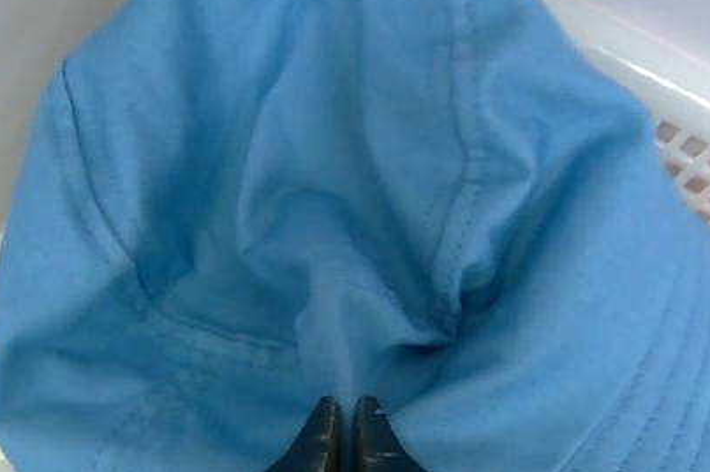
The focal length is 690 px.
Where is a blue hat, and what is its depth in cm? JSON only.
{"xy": [335, 168], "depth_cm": 19.4}
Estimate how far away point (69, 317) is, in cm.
18.4
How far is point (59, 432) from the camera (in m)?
0.17
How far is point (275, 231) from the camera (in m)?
0.19
